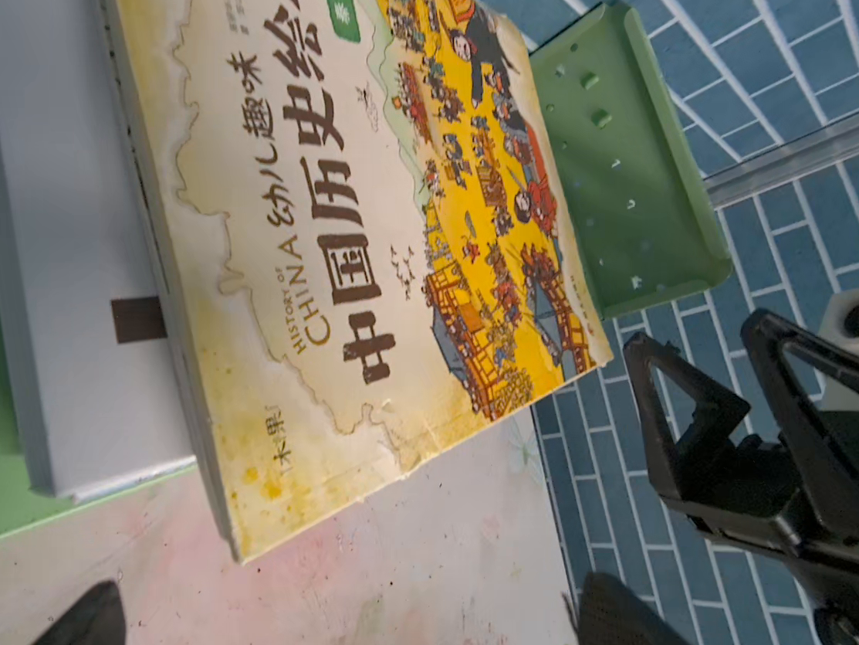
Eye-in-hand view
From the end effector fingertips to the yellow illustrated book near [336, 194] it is 0.111 meters.
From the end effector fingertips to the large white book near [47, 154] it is 0.114 meters.
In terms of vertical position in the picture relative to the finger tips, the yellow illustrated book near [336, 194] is further up.
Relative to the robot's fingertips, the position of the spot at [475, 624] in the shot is lower.
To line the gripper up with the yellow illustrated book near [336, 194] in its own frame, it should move 0.006 meters to the left and 0.037 meters up.
